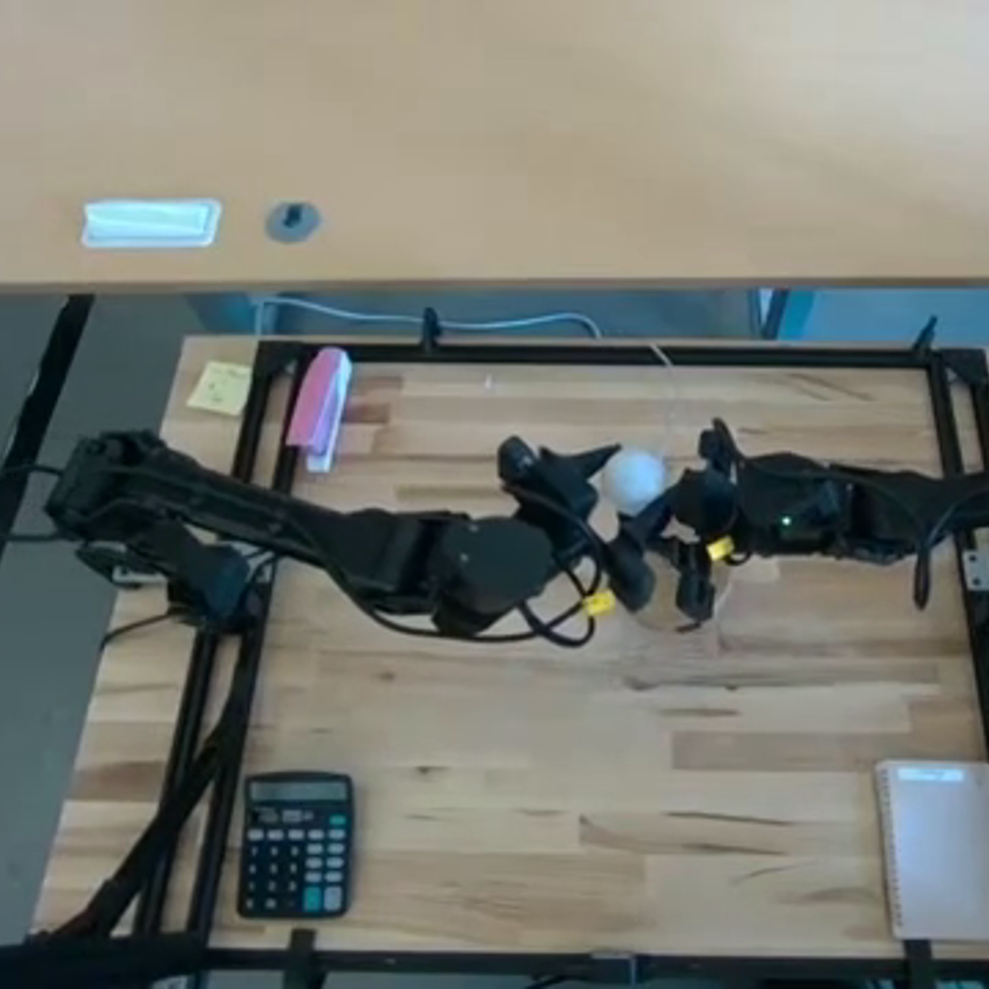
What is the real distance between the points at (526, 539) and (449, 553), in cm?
5.5
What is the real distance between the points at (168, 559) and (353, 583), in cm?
25.4
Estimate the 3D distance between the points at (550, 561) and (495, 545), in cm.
9.8
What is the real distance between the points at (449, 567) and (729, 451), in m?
0.341
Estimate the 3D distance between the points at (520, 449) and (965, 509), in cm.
37.9
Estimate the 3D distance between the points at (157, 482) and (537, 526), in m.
0.283
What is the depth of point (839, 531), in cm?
75.4
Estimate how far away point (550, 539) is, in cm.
69.8
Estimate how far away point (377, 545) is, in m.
0.678
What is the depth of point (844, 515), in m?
0.762
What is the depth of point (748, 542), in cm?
81.6
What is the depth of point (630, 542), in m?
0.729
